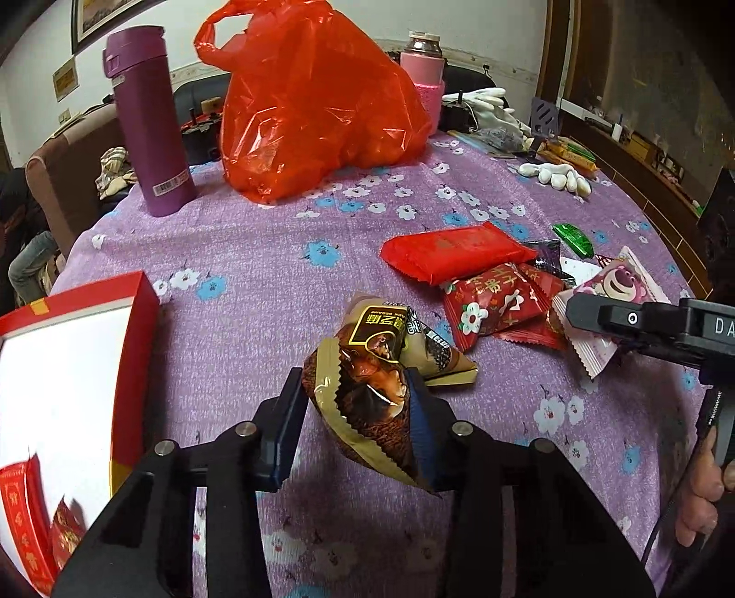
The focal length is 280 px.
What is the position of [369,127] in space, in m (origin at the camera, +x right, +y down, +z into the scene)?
(0.017, -0.191, 0.268)

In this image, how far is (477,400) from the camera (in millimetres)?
137

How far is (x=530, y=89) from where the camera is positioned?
1120mm

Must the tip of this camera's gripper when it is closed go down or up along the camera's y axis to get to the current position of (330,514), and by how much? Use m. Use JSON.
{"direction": "down", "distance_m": 0.059}

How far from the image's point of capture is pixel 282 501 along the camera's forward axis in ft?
0.334

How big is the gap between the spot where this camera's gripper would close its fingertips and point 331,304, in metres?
0.058

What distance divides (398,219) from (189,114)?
59.02 inches

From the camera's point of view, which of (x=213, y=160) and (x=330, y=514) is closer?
(x=330, y=514)

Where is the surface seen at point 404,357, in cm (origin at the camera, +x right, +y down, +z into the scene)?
(2.3, 2.5, 12.6)

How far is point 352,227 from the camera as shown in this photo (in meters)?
0.223

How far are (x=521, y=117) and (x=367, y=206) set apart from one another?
1.800m

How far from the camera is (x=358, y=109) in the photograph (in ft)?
0.818

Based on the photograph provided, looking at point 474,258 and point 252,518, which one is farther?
point 474,258

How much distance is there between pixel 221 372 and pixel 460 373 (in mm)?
129

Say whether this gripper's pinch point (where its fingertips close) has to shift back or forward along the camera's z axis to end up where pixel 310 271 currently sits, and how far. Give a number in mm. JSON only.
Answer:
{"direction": "forward", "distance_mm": 64}

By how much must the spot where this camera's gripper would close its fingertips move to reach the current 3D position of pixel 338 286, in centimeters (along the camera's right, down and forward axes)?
(-1.0, -4.5, 5.6)

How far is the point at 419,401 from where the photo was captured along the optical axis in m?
0.091

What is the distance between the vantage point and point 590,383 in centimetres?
13.6

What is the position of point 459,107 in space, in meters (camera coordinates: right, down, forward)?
(0.189, -0.349, 0.395)

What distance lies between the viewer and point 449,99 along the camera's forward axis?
1.330 feet

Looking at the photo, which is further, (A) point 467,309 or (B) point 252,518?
(A) point 467,309

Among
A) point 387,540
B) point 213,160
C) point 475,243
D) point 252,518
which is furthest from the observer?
point 213,160

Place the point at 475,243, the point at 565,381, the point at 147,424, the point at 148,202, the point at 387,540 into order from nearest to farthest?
the point at 387,540 → the point at 147,424 → the point at 565,381 → the point at 475,243 → the point at 148,202

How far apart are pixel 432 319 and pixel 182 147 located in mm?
293

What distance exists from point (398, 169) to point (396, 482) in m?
0.299

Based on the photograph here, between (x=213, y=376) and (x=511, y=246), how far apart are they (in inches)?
8.64

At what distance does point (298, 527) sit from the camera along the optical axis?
93 mm
